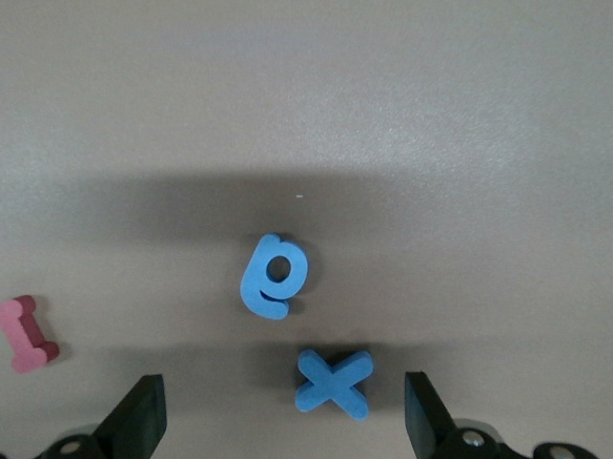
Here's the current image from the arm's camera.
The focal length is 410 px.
* **viewer distance to the dark red letter (mm):** 175
* **camera proximity the point at column 493, row 447 vs the point at column 228, row 320:** point at column 493, row 447
* **depth reading for the point at column 122, row 254 (mm):** 176
